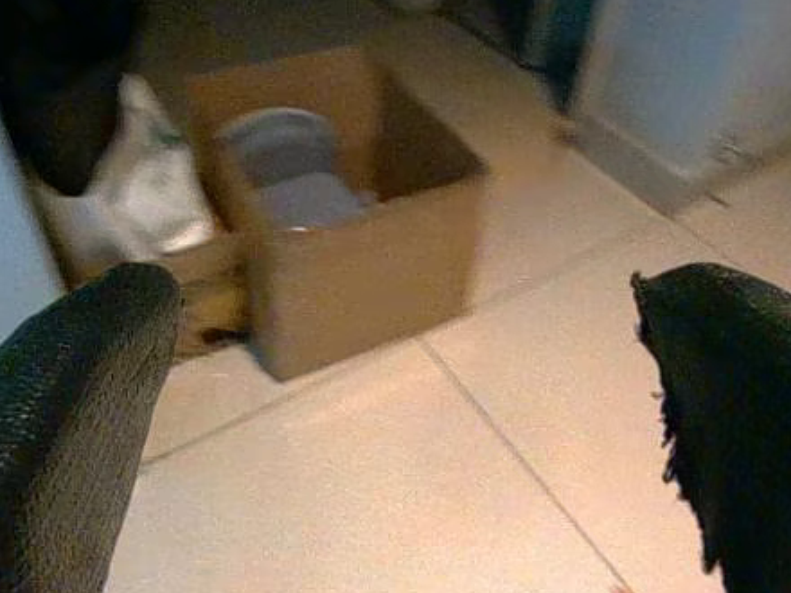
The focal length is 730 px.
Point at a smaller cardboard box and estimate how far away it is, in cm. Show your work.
Position in the image: (365, 283)
Opposite edges: (234, 229), (472, 152)
Size in pixels = √((472 - 234)² + (229 - 152)²) = 250 px
Physical size ≈ 31.3 cm
Distance = focal length × physical size / size in pixels = 730 × 31.3 / 250 = 91.4 cm
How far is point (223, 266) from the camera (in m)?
0.92
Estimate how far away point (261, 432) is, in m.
0.92
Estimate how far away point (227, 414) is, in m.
0.94
